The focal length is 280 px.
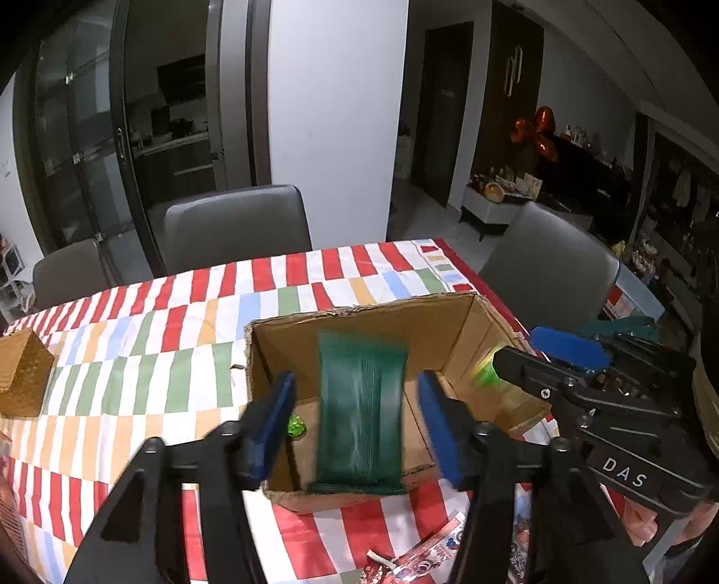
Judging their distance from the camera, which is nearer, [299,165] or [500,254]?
[500,254]

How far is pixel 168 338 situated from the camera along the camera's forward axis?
14.96 inches

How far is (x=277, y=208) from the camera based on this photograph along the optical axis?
61.7 cm

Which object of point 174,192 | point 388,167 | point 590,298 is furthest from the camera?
point 174,192

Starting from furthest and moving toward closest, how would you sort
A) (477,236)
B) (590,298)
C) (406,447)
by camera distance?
(477,236)
(590,298)
(406,447)

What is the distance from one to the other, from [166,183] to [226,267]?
3017 mm

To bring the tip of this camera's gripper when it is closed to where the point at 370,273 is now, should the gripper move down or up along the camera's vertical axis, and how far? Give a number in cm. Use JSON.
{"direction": "up", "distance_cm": 9.7}

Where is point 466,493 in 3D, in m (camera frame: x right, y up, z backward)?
(0.126, -0.215, -0.243)

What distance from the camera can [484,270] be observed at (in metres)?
0.819

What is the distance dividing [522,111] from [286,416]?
2832 millimetres

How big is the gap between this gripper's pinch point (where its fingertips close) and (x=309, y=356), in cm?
14.5

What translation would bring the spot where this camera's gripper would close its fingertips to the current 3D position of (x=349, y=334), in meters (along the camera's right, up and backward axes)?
(-0.006, 0.008, -0.128)

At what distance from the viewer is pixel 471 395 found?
0.301 meters

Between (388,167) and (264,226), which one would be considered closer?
(264,226)

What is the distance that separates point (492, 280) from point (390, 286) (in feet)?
1.518

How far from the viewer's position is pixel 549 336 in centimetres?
13.7

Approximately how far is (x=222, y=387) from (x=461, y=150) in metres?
2.720

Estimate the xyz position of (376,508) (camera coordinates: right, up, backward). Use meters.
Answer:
(0.021, -0.215, -0.235)

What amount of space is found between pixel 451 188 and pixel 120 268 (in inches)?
114.71

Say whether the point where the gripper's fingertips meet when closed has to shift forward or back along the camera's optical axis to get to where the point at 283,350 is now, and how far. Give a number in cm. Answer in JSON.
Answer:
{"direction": "forward", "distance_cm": 12.0}

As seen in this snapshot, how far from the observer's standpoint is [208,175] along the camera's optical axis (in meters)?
2.553

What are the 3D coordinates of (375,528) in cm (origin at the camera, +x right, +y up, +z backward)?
(2.0, -23.2, -21.7)

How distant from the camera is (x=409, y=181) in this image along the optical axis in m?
3.286

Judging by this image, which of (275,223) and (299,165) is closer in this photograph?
(275,223)

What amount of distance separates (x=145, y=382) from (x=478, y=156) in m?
2.636

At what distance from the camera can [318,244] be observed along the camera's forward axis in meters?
1.434

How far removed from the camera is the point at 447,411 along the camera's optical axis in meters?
0.086
